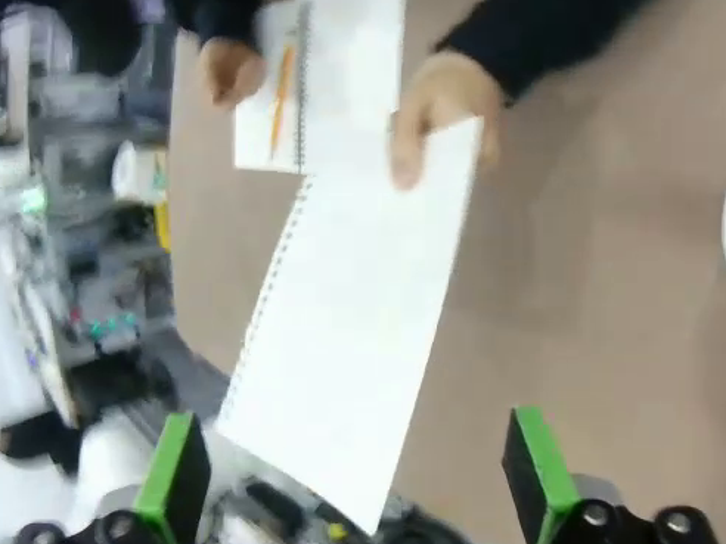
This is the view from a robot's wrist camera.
the sheet at pixel [357, 313] observed depth: 12.2 in
pixel [531, 24] to the sheet at pixel [357, 313] straight line: 8.9 in
viewer distance to pixel [467, 288]: 19.7 in
camera-to-pixel [623, 434] distance: 15.9 in
depth excess of pixel [295, 136] over pixel [531, 24]: 12.8 in
pixel [478, 422] or pixel [633, 345] in front: Pixel [633, 345]
depth at pixel [499, 503]: 20.5 in
